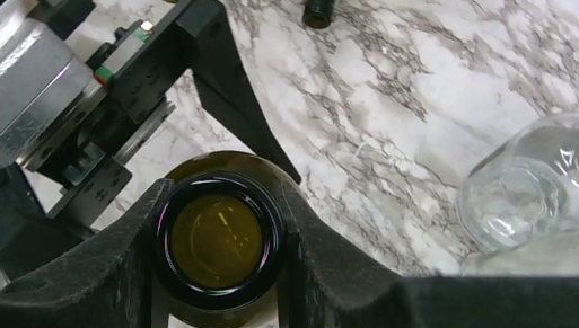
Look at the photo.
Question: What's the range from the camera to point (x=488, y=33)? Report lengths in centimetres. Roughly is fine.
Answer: Point (x=488, y=33) sits about 56 centimetres away.

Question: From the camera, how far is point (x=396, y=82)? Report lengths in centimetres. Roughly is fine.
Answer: Point (x=396, y=82) sits about 54 centimetres away.

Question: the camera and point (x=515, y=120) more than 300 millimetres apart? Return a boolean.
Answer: True

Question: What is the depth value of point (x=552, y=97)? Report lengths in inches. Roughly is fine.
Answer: Roughly 21 inches.

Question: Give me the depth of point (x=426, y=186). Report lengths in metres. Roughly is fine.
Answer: 0.51 metres.

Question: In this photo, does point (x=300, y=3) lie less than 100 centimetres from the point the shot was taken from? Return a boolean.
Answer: True

